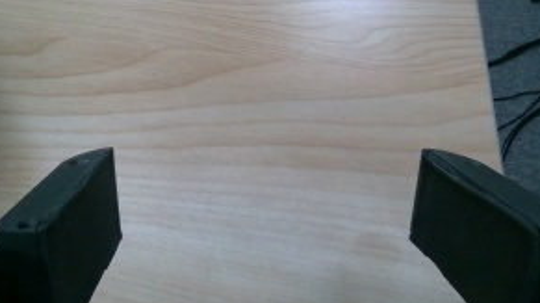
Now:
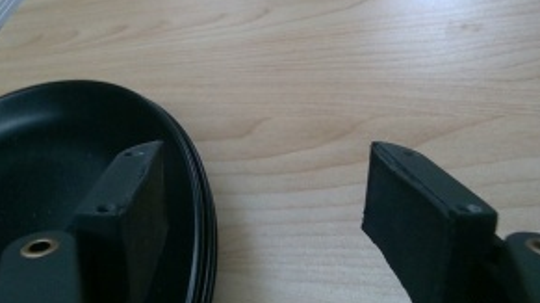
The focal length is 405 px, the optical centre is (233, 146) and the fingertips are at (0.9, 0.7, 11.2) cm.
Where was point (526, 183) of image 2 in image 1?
[284, 123]
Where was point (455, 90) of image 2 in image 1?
[251, 30]
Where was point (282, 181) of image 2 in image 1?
[59, 103]
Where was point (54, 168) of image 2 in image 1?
out of view
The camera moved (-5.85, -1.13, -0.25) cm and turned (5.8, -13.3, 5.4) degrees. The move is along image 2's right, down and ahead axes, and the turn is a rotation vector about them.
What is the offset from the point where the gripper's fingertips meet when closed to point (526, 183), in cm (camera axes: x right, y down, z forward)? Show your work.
Same point in image 1: (284, 123)
Lens distortion: small
Corrected for the turn = (284, 123) rotated by (-5.8, 13.3, -5.4) degrees = (383, 154)
Shift in x = 383 - 526 = -143 px
Pixels from centre = 383 - 233 = 150 px
Depth = (focal length * move right - pixels from centre * move ahead) / shift = (405 * (-5.85) - 150 * (-0.25)) / (-143) = (-2369.25 - (-37.5)) / (-143) = -2331.75 / (-143) = 16.3 cm
Right of the camera = (x - centre x) * depth / focal length = (526 - 233) * 16.3 / 405 = 11.8 cm
Down from the camera = (y - centre y) * depth / focal length = (183 - 146) * 16.3 / 405 = 1.5 cm
Offset = (right, down, depth) - fingertips = (11.8, 1.5, 16.3) - (0.9, 0.7, 11.2) = (10.9, 0.8, 5.1) cm
Between the fingers? no
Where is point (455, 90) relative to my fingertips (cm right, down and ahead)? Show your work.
Same point in image 1: (251, 30)
Lens distortion: small
Corrected for the turn = (251, 30) rotated by (-5.8, 13.3, -5.4) degrees = (337, 64)
Shift in x = 337 - 455 = -118 px
Pixels from centre = 337 - 233 = 104 px
Depth = (focal length * move right - pixels from centre * move ahead) / shift = (405 * (-5.85) - 104 * (-0.25)) / (-118) = (-2369.25 - (-26)) / (-118) = -2343.25 / (-118) = 19.9 cm
Right of the camera ~ 11.1 cm
Down from the camera ~ -2.8 cm
Offset = (right, down, depth) - fingertips = (11.1, -2.8, 19.9) - (0.9, 0.7, 11.2) = (10.2, -3.5, 8.7) cm
Between the fingers? no
